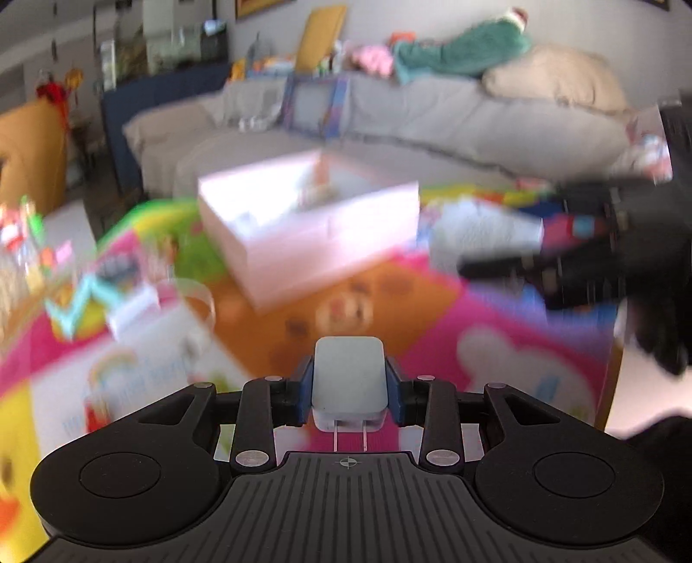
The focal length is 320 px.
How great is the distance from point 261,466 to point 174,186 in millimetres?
1332

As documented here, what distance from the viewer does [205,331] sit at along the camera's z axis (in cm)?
25.5

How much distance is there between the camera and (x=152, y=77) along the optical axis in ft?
4.92

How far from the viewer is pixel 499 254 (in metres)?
0.16

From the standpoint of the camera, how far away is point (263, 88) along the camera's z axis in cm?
148.7

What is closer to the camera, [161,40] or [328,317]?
[328,317]

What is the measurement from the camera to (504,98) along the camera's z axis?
0.76m

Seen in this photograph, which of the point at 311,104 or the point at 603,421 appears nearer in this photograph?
the point at 603,421

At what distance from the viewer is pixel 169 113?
158.1cm

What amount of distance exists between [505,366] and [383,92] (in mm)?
1124

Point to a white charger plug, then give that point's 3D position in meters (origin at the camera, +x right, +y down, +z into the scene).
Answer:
(348, 381), at (0.001, 0.039, 0.127)

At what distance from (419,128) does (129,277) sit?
3.325 feet

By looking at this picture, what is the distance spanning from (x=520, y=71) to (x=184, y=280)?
97.1 cm

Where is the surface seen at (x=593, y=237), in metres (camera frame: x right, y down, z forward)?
(0.120, -0.023, 0.124)

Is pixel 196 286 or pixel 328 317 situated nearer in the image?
pixel 328 317

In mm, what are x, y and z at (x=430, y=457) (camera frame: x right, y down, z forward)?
(18, 37, 61)

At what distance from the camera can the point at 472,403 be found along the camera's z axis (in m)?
0.09

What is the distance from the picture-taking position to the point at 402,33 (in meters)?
1.04
